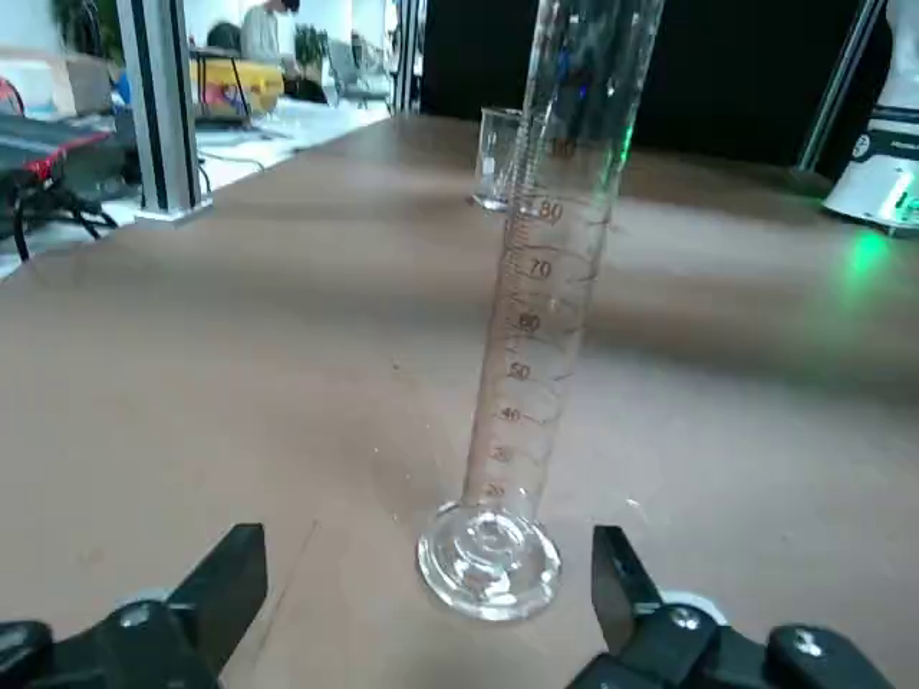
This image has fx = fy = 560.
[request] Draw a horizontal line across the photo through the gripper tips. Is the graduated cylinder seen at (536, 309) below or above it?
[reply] The graduated cylinder seen at (536, 309) appears above the gripper tips in the photo.
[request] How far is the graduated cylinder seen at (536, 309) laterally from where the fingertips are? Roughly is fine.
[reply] About 3 centimeters right, I think.
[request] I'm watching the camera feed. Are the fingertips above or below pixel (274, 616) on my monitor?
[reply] In the 2D image, the fingertips are above pixel (274, 616).
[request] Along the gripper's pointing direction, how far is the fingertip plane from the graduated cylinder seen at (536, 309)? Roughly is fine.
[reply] Approximately 2 centimeters.
